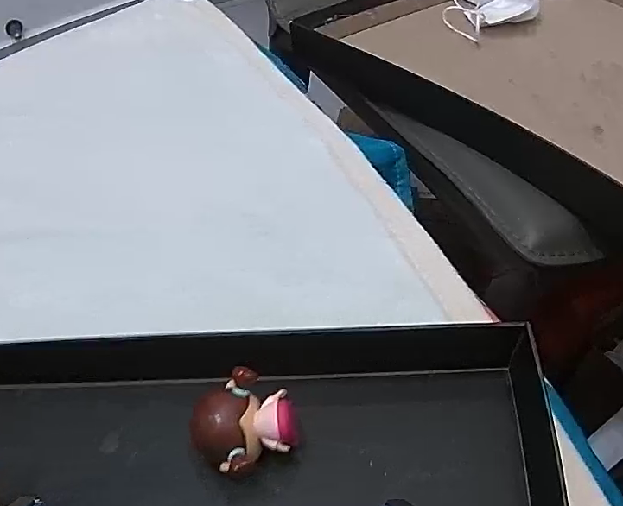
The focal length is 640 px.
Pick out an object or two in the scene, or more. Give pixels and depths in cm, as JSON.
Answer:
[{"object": "pink outfit", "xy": [276, 421], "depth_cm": 25.2}]

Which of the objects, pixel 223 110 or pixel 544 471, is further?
pixel 223 110

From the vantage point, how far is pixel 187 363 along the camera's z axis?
28.5 centimetres

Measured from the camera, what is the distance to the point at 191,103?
45.5 centimetres

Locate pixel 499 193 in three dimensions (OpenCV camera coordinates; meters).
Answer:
(0.123, -0.041, 0.411)

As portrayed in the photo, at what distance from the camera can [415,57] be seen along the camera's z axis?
1.761 ft

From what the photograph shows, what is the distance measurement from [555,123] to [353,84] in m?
0.159

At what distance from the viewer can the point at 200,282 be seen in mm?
342

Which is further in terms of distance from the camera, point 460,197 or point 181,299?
point 460,197

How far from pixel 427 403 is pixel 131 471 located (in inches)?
5.37

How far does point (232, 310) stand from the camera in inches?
12.92

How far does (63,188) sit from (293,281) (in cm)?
17.5

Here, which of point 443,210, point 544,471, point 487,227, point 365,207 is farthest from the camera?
point 443,210

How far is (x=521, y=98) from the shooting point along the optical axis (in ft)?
1.620

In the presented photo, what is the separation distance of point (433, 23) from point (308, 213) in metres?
0.315

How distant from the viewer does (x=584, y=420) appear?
2.012 feet

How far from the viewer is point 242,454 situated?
0.245 m

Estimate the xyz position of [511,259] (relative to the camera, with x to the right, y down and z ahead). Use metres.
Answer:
(0.126, 0.001, 0.395)
